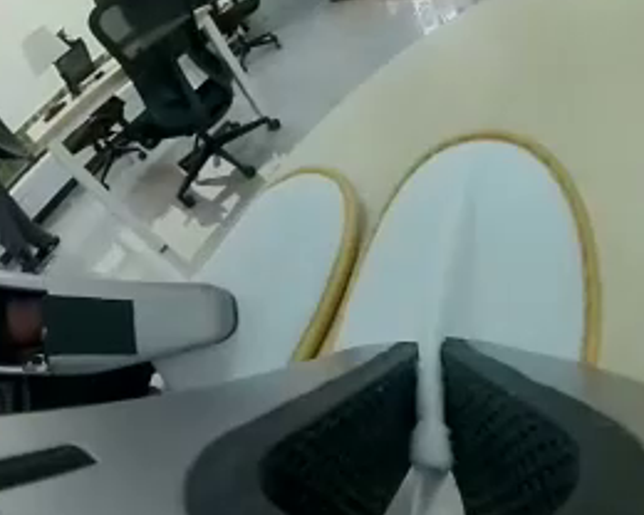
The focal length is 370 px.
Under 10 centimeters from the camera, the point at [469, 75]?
no
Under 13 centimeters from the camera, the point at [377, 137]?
no
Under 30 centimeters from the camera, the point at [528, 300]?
yes
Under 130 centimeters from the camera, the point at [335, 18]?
no
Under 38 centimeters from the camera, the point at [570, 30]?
yes
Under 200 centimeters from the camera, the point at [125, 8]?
yes
